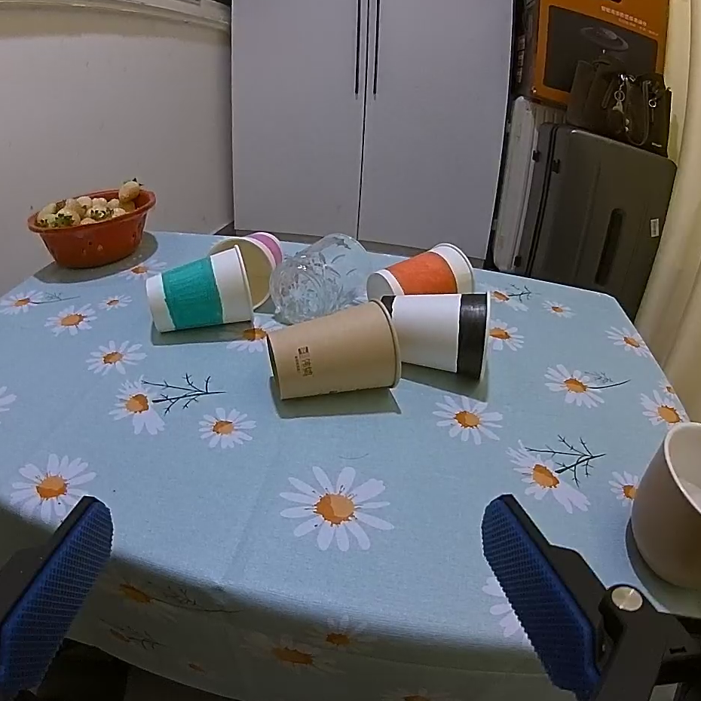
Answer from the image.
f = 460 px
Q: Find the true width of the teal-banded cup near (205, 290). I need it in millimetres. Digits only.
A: 60
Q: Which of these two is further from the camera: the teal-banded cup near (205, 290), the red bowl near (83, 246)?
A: red bowl
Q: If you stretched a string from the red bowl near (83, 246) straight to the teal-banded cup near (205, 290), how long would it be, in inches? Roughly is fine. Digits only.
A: 10
